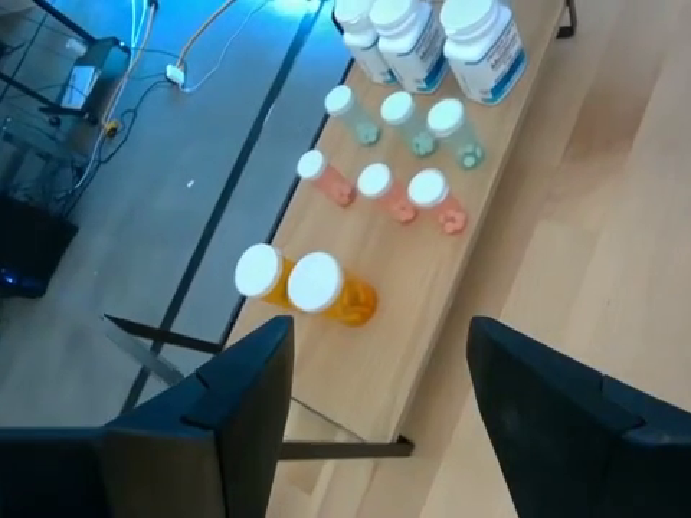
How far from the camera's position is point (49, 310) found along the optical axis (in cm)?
238.5

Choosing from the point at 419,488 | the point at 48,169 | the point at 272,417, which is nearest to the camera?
the point at 272,417

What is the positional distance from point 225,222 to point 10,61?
265.9cm

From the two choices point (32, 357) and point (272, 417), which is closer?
point (272, 417)

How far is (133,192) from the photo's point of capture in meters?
2.378

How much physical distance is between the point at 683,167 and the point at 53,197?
3.063 m

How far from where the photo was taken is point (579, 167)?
1.254ft

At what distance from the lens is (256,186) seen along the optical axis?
191.5 centimetres

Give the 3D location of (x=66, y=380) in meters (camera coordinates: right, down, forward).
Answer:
(-1.276, 0.558, 2.092)

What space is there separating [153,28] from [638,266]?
330.7 cm

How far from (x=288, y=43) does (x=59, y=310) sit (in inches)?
68.70

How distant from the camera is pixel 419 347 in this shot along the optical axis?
0.354 metres

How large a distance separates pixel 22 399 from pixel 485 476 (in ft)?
8.480

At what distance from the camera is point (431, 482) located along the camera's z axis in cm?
35.8

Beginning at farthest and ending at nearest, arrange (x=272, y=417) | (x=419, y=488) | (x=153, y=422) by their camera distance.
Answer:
(x=419, y=488), (x=272, y=417), (x=153, y=422)

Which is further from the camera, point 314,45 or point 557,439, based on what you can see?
point 314,45

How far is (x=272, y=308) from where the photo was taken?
0.443 m

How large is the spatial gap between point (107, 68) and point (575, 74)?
313.8cm

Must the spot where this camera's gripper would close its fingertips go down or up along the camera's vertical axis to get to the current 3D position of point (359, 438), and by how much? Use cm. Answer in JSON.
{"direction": "down", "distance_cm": 11.9}

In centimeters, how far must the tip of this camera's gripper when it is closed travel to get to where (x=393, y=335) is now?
26.2

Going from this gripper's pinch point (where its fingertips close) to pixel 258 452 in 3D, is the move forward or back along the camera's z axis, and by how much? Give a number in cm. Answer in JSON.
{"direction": "back", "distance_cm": 3.1}

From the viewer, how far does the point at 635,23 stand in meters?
0.401

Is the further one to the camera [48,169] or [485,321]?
[48,169]

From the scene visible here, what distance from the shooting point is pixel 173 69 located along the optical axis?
2531 mm

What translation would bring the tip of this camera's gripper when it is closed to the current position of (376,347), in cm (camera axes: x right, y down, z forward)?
(1.6, 5.1, 26.3)

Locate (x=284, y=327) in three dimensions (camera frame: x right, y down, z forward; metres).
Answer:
(-0.013, 0.014, 0.098)

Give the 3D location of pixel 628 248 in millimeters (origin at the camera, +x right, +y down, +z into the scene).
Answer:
(208, -8, 344)
